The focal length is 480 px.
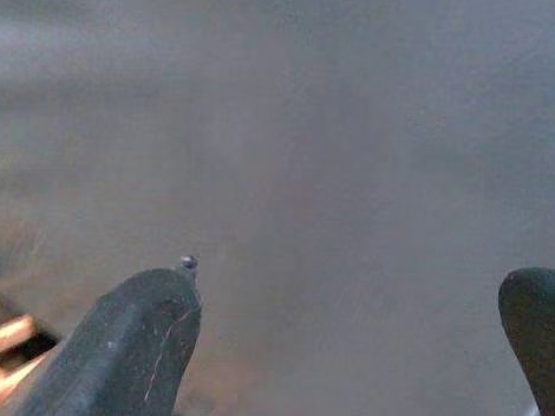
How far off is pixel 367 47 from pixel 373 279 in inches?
4.16

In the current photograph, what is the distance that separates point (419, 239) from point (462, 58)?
0.258ft

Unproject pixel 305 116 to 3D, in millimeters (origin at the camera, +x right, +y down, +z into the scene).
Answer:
(13, -41, 225)

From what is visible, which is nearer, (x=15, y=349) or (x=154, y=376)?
(x=154, y=376)

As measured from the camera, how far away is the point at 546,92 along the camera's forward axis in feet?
0.588

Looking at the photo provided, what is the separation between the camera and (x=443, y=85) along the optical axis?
19.5cm

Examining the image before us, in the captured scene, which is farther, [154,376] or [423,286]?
[423,286]

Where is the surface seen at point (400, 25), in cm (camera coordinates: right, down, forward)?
(5.0, -7.3, 19.6)

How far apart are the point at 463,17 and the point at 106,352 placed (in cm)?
17.9

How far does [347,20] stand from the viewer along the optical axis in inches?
8.06

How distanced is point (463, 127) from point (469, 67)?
0.023 meters

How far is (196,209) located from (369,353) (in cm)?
11.9

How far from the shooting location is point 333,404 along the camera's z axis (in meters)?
0.266

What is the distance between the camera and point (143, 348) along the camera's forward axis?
0.070 m

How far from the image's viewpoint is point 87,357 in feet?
0.210

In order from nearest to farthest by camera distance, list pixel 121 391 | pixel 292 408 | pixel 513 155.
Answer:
pixel 121 391 → pixel 513 155 → pixel 292 408

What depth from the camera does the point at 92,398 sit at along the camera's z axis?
2.33 inches

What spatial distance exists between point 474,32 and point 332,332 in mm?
156

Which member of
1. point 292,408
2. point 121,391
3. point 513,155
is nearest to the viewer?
point 121,391

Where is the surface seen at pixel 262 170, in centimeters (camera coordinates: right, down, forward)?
(-0.6, -1.8, 24.2)

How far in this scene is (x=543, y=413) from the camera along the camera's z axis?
0.265ft

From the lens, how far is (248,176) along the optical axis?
0.808 feet

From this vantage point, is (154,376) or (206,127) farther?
(206,127)
